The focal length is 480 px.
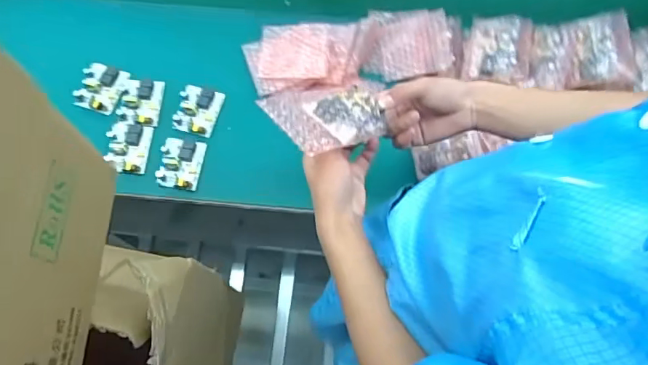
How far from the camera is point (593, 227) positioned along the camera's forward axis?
0.233 m

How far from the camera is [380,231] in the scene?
56.8 cm

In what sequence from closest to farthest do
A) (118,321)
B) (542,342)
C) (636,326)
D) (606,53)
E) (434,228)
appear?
(636,326) → (542,342) → (434,228) → (118,321) → (606,53)

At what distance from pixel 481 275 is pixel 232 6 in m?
0.757

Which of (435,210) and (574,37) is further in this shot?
(574,37)

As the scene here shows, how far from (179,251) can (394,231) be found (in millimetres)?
779

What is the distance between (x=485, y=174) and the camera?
1.250 feet

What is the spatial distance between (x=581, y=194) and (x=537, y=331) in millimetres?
82

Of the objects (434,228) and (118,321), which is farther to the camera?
(118,321)

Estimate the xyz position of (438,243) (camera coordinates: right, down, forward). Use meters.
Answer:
(0.091, 0.049, 0.387)

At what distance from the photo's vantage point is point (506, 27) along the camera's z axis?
0.771 meters

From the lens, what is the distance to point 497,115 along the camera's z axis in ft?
1.816

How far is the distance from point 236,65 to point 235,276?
480 millimetres

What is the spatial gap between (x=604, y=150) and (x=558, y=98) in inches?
9.43

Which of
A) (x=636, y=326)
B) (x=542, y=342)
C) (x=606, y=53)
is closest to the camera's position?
(x=636, y=326)

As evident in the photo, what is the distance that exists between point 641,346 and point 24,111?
44.0cm

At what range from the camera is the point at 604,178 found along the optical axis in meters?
0.276

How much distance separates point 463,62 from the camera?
799 millimetres

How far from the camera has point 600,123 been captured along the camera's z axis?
1.274ft

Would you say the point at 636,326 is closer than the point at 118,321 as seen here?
Yes

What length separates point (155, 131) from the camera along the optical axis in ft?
2.588

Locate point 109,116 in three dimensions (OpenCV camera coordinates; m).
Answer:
(-0.350, -0.107, 0.783)

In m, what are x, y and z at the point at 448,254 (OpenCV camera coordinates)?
(0.094, 0.055, 0.369)
